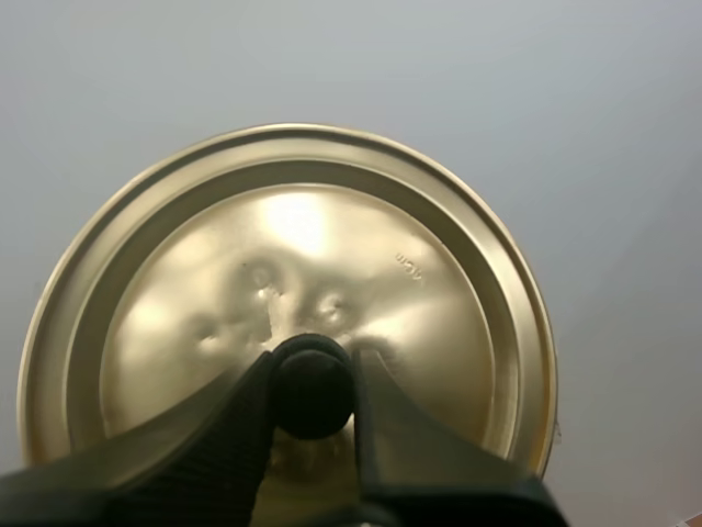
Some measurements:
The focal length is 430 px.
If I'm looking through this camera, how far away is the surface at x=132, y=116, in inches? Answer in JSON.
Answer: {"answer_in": 14.8}
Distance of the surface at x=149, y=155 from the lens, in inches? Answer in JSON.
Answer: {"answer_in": 15.1}
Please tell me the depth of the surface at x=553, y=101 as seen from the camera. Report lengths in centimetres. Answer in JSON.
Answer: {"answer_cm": 42.7}
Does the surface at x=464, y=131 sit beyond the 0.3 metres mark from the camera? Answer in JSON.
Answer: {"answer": true}
